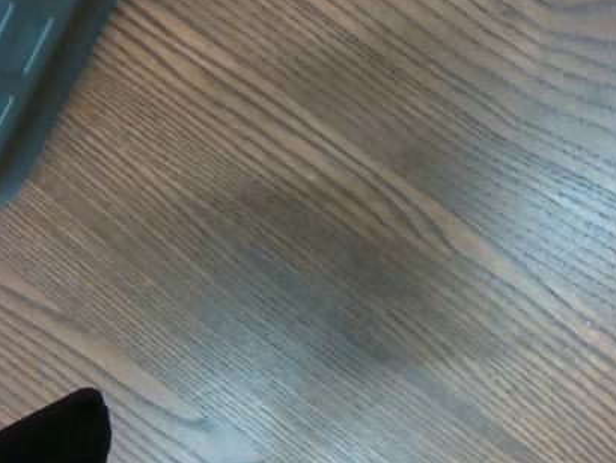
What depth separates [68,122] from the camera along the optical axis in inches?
10.32

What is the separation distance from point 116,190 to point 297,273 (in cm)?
10.2

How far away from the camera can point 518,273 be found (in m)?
0.220

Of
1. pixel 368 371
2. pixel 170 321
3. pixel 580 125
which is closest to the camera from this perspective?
pixel 580 125

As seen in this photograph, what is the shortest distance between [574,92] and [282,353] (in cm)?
18.6

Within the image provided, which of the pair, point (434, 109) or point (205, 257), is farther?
point (205, 257)

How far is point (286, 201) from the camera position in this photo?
0.241m

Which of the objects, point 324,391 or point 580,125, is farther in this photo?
point 324,391

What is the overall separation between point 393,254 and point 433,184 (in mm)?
38

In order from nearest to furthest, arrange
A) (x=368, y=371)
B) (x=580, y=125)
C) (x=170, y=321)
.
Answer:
(x=580, y=125) → (x=368, y=371) → (x=170, y=321)

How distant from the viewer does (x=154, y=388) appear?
0.269 m

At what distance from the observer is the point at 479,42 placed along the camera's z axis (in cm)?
21.4

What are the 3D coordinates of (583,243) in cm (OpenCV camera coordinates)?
(12.7, 0.5, 21.3)

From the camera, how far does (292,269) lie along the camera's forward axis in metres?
0.244

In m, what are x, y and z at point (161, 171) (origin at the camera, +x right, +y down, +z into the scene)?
(-0.072, -0.030, 0.254)

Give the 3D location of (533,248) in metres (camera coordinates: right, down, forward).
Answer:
(0.105, 0.008, 0.218)

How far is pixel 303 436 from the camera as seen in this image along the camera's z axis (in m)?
0.253

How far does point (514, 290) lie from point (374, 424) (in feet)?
0.320

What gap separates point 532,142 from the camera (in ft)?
0.700

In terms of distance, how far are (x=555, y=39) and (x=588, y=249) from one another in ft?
0.313

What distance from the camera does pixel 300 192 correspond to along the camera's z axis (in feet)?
0.786

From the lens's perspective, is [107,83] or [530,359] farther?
[107,83]

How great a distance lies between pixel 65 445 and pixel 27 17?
0.170 metres
